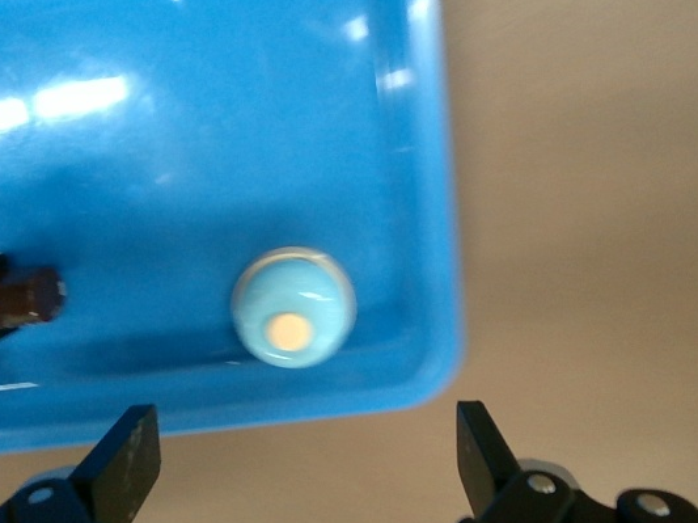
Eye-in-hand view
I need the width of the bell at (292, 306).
6.6 centimeters
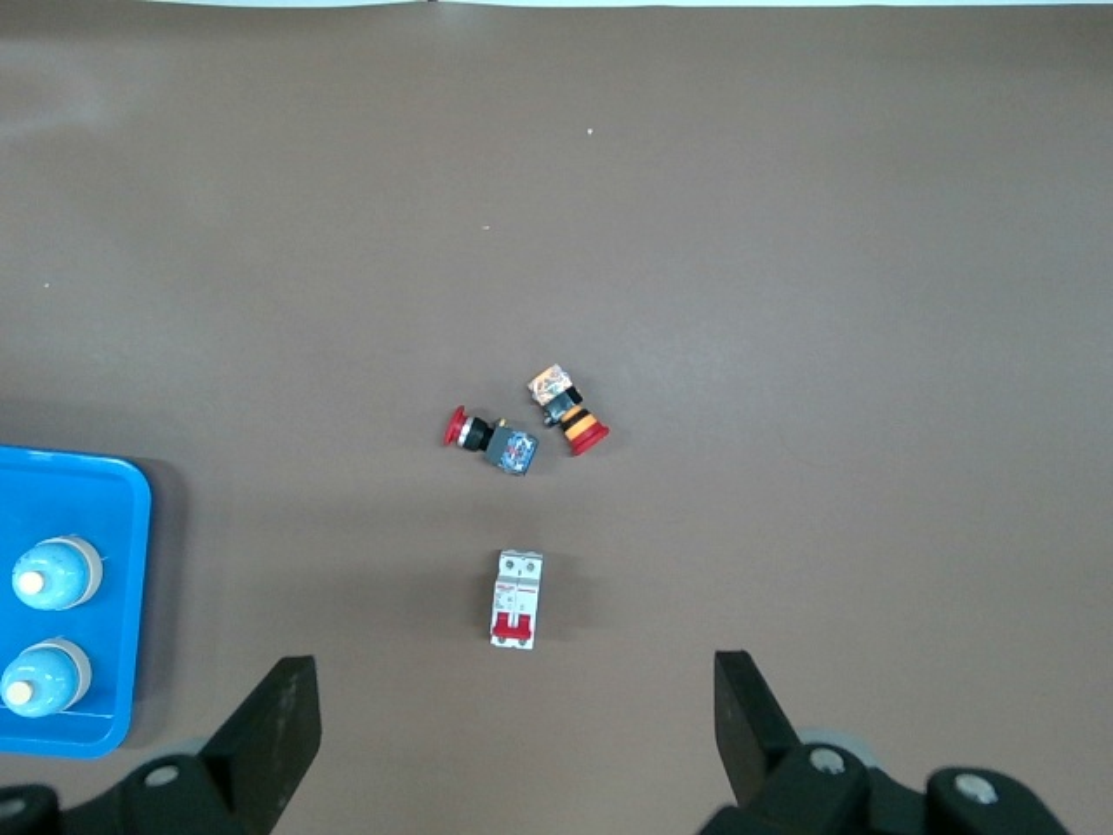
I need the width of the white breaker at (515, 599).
3.7 centimeters
